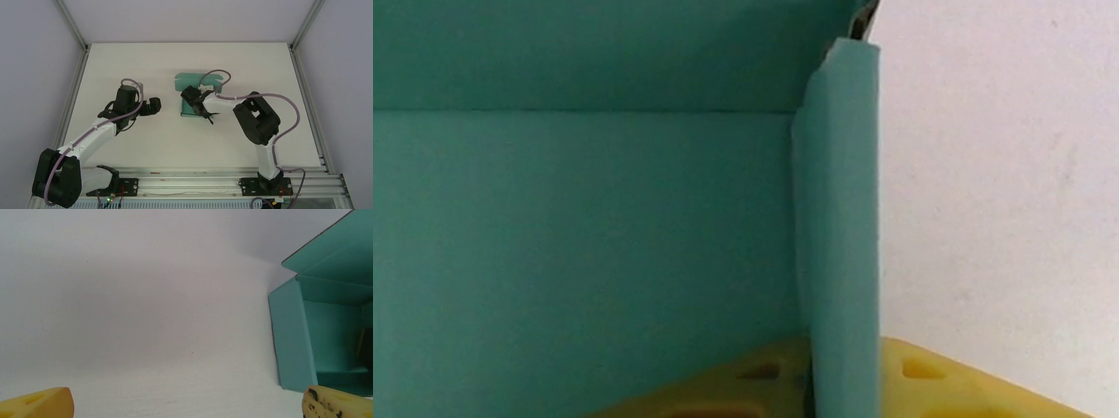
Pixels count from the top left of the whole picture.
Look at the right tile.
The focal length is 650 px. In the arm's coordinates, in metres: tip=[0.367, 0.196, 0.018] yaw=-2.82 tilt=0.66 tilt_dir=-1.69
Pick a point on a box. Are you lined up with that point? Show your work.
Box: pixel (555, 250)
Going straight down, the gripper lands at: (834, 371)
Gap right in the image ≈ -0.041 m
Gap up in the image ≈ 0.019 m
Image right, in the arm's axes = (cos(yaw), sin(yaw)) = (cos(-2.82), sin(-2.82)) = (-0.949, -0.316)
Image up, in the arm's axes = (-sin(yaw), cos(yaw)) = (0.316, -0.949)
Move = gap right · image right + gap up · image up = -0.041 · (-0.949, -0.316) + 0.019 · (0.316, -0.949) = (0.045, -0.005) m
New position = tip + move = (0.367, 0.196) + (0.045, -0.005) = (0.412, 0.191) m
Length of the move = √(0.045² + (-0.005)²) = 0.045 m
Lined up (within 0.02 m)? 0.045 ≥ 0.02, so no
